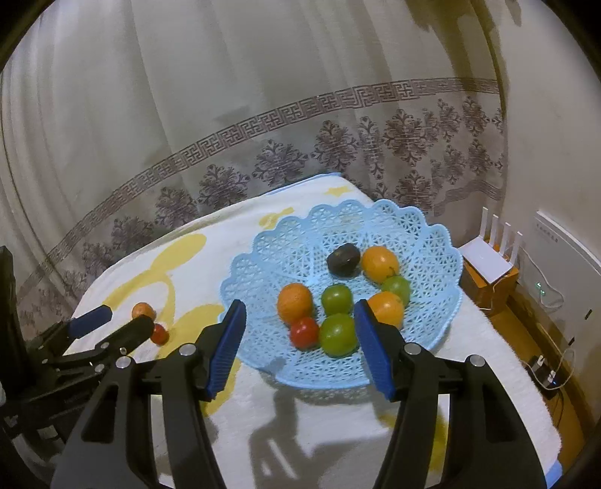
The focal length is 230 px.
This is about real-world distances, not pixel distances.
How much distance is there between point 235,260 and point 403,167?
1.651 feet

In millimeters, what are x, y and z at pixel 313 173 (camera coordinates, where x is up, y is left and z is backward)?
(194, -42, -593)

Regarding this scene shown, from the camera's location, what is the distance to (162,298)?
34.1 cm

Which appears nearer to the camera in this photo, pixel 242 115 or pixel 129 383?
pixel 129 383

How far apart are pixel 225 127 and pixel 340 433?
594mm

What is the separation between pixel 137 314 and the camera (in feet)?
0.934

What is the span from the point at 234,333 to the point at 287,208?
332mm

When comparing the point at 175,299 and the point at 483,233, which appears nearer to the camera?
the point at 175,299

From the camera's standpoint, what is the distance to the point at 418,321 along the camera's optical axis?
0.531 ft

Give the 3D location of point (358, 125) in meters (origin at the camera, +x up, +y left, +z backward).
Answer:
(0.268, -0.134, -0.447)

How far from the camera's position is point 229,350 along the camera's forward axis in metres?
0.088

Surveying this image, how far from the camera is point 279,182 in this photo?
0.601 meters

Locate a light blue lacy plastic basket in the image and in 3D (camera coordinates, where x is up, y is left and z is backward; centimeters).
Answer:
(432, 240), at (0.6, -12.9, -19.5)

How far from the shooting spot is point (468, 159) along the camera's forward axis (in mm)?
627

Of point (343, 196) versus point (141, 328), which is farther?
point (343, 196)

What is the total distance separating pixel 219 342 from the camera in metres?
0.082

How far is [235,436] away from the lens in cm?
14.3

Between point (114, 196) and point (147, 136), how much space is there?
214 mm
